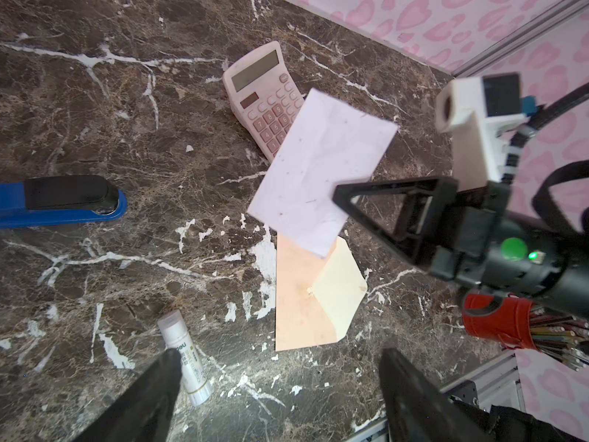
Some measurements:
To be level with the glue stick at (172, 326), the gripper must still advance 137 millimeters.
I need to move sideways to line up with the glue stick, and the move is 116 millimeters left.
In the tool frame, the up-or-down offset from the tool line to the pink calculator is 81 millimeters up.
With respect to the fingers, the pink calculator is located on the left.
The axial distance from the jaws to the pink calculator is 350 millimeters.
